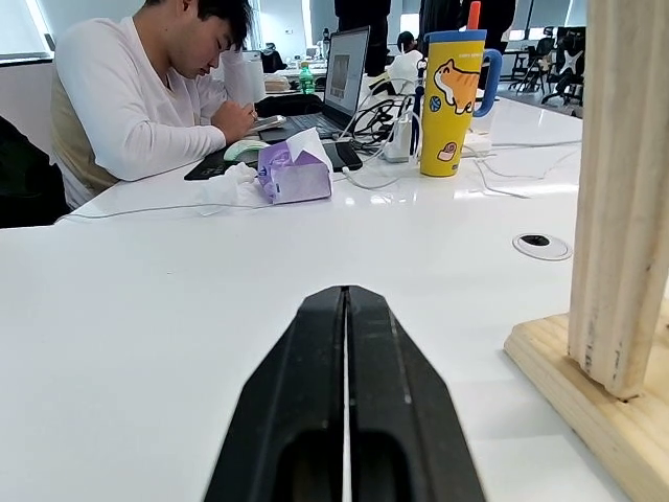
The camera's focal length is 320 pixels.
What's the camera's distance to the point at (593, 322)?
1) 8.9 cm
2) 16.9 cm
2
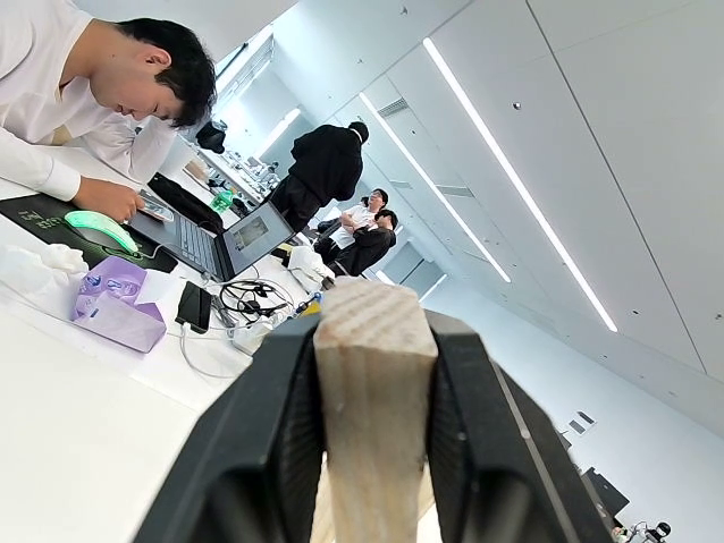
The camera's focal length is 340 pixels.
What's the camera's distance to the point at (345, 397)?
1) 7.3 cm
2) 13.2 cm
1
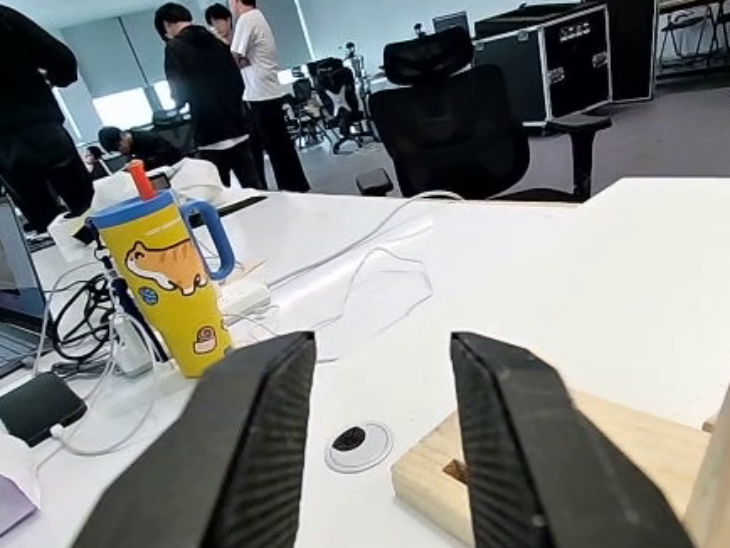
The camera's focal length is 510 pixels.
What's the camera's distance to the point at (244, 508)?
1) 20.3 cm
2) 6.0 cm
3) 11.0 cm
2
